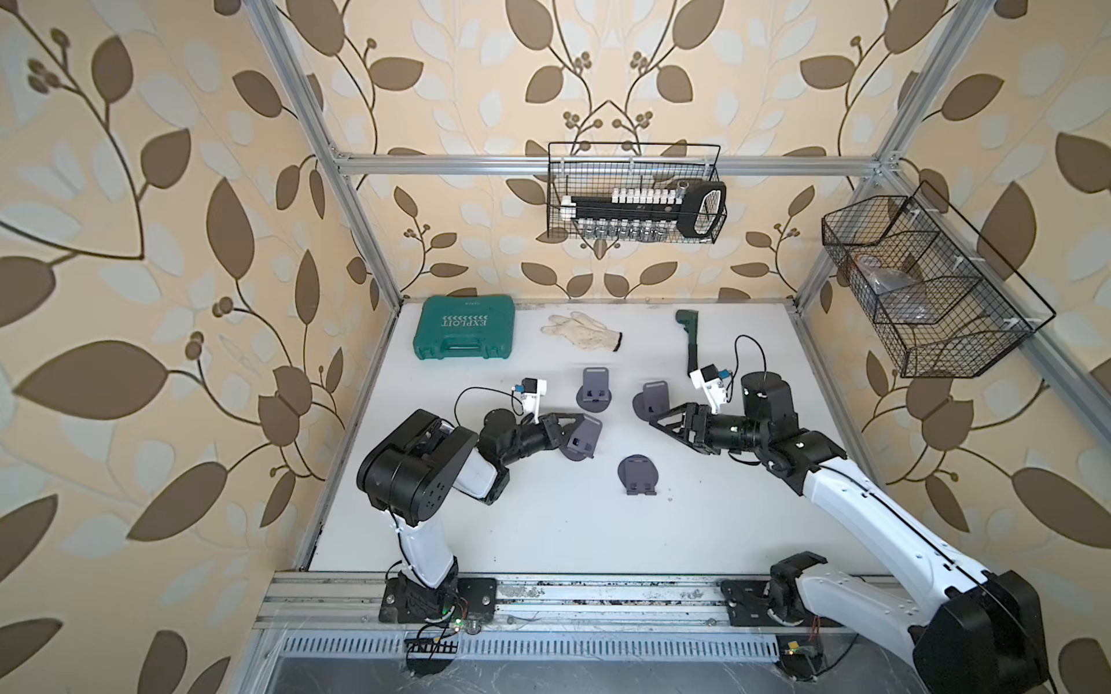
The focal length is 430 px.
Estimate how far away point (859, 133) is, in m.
0.891
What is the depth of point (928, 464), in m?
0.835
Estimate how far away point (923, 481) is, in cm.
84.3
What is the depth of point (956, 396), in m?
0.776
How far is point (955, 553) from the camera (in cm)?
44.0
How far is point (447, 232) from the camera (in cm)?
109.9
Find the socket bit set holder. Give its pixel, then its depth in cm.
(688, 209), 84.5 cm
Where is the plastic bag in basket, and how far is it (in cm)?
(901, 295), 71.0 cm
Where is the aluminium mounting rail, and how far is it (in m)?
(317, 602), 0.769 m
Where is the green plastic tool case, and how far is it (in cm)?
(448, 325), 111.3 cm
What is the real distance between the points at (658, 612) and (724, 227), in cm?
73.6
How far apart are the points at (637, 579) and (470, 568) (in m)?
0.333
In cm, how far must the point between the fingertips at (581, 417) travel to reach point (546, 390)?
10.1
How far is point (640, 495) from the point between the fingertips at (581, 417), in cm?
19.5
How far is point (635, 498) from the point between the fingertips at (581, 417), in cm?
19.6
